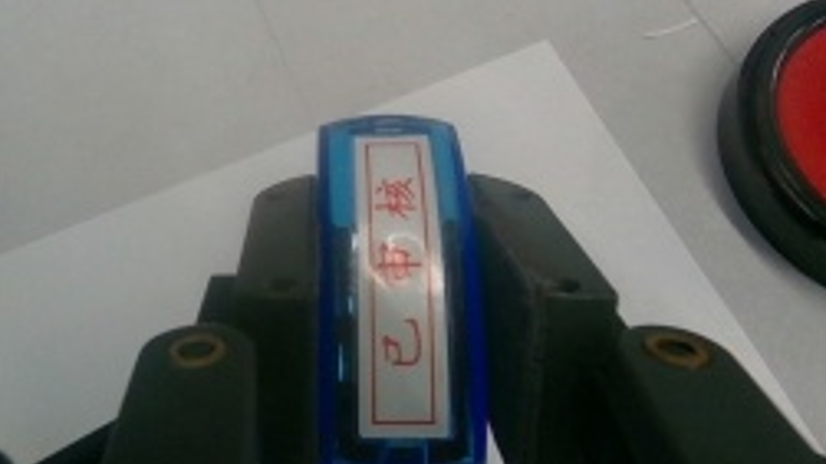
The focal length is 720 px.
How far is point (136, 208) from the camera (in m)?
0.154
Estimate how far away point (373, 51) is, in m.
0.166
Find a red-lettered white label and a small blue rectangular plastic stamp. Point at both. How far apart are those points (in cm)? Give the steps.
Red-lettered white label: pixel (403, 320), depth: about 8.7 cm
Small blue rectangular plastic stamp: pixel (403, 416), depth: about 8.4 cm
Offset in the image plane: about 1.1 cm
Depth offset = 8.7 - 8.4 = 0.3 cm
Distance = sqrt(offset in the image plane^2 + depth offset^2) = sqrt(1.1^2 + 0.3^2) = 1.1 cm
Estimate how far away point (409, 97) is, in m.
0.160
